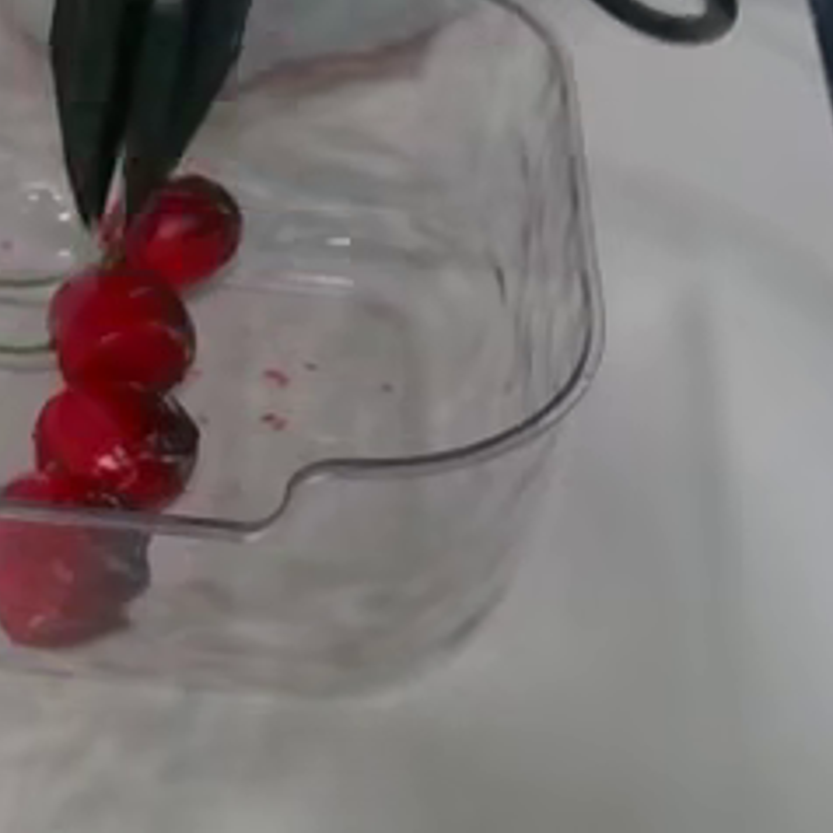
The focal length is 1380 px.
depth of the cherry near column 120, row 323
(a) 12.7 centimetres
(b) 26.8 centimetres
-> (b) 26.8 centimetres
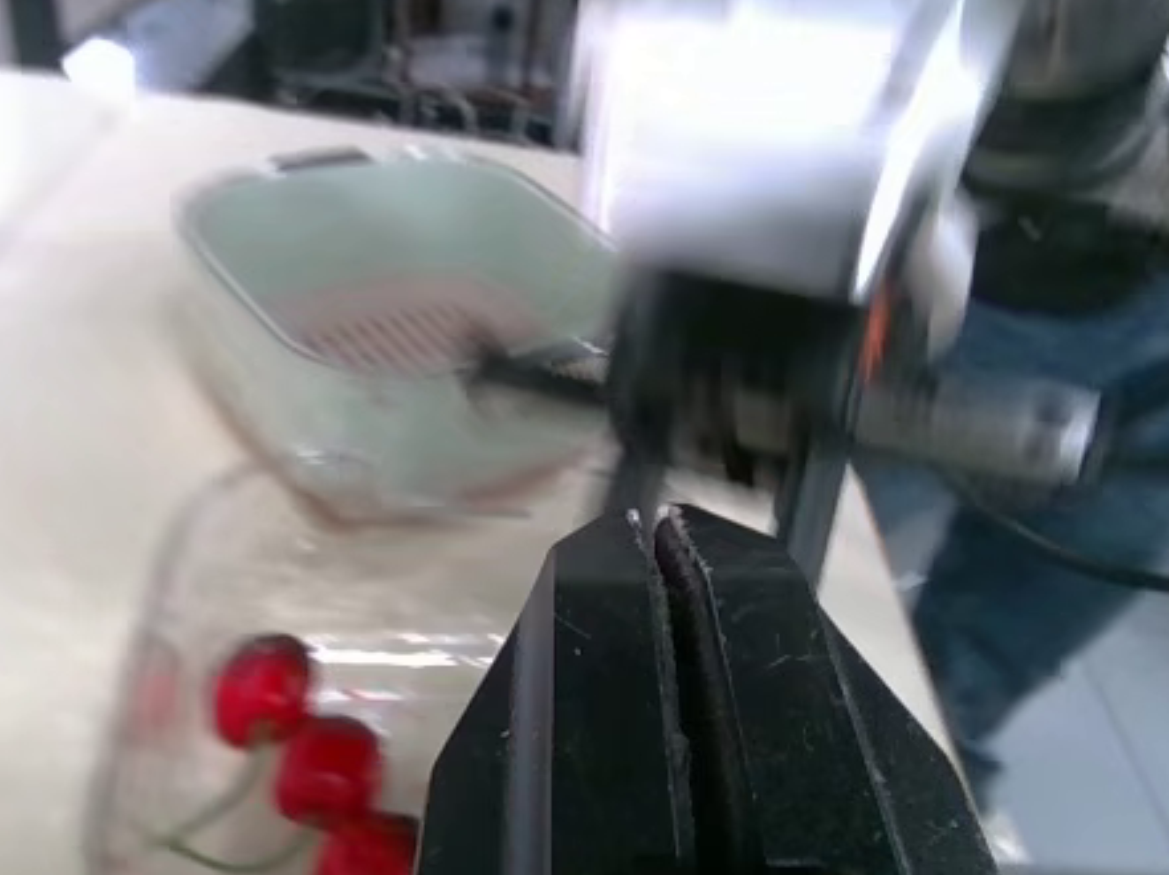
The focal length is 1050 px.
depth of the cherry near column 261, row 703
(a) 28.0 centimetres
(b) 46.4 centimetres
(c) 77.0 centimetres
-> (a) 28.0 centimetres
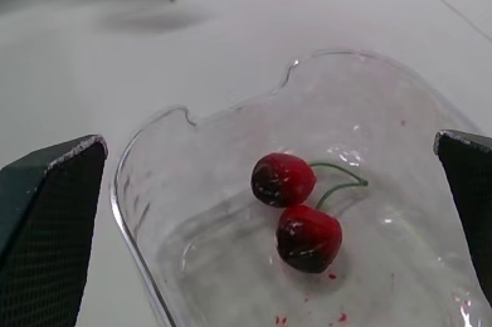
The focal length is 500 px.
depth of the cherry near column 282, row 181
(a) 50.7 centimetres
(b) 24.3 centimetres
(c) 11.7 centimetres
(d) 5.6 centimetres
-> (b) 24.3 centimetres
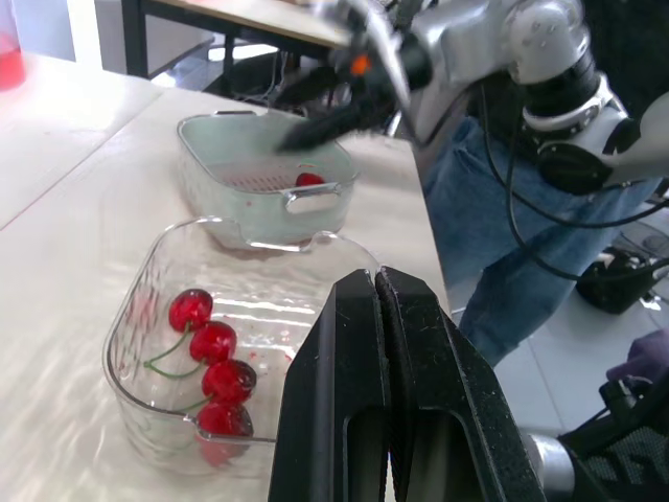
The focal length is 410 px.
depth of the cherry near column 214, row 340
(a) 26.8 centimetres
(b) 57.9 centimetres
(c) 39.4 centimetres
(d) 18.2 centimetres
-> (a) 26.8 centimetres
